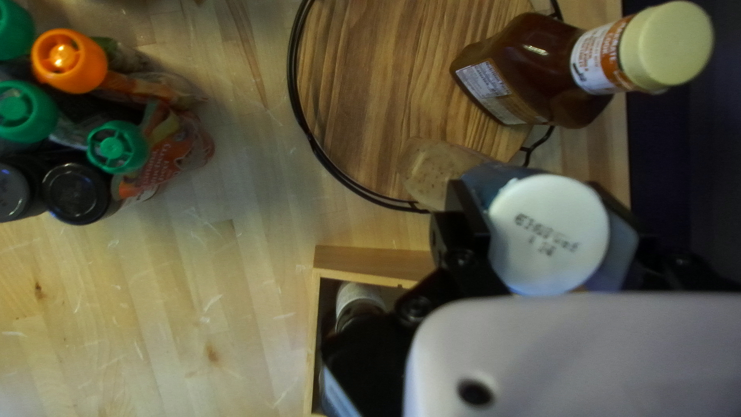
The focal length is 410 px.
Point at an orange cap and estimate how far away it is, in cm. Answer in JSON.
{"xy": [68, 57], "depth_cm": 21.4}
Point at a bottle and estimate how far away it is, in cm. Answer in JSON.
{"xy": [541, 74], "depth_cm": 24.4}
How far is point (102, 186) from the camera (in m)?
0.275
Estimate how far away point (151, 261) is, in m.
0.395
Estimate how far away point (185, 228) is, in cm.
39.2
